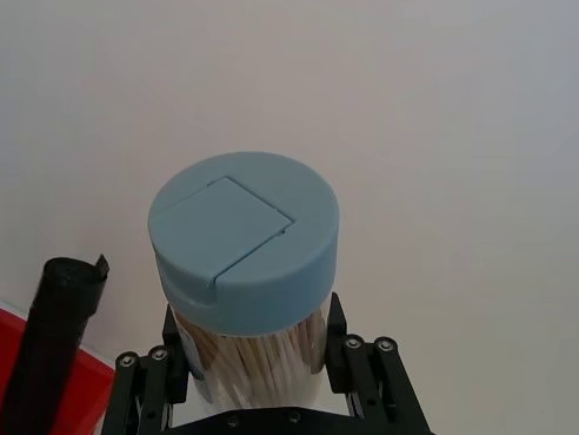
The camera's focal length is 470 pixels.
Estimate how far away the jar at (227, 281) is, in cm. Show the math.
Real size ≈ 4.0 cm
Opposite edges: (162, 285), (334, 276)
Apparent size = √((334 − 162)² + (285 − 276)²) = 172 px
Distance = focal length × real size ÷ apparent size = 470 × 4.0 ÷ 172 = 10.9 cm
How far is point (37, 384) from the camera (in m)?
0.36
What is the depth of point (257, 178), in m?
0.11
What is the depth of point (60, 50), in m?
0.44
